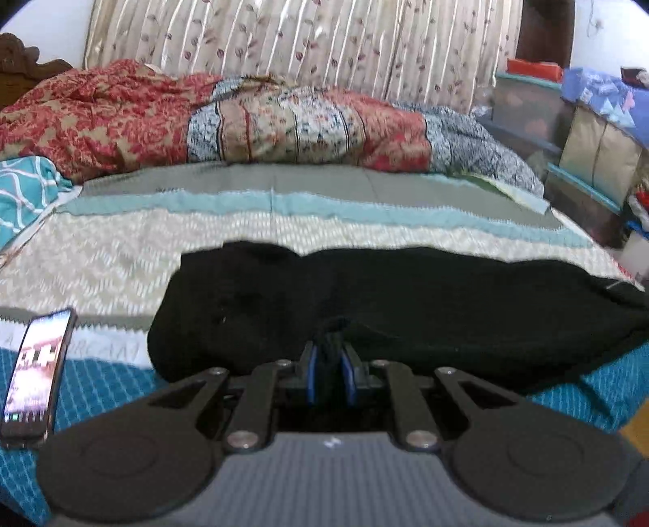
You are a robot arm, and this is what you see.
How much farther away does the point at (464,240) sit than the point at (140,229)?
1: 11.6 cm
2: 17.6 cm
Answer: 1: 11.6 cm
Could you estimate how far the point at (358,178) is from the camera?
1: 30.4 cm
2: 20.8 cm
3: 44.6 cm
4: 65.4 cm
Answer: 4: 65.4 cm
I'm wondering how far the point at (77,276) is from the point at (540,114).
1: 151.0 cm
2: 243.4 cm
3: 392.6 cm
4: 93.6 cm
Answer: 1: 151.0 cm
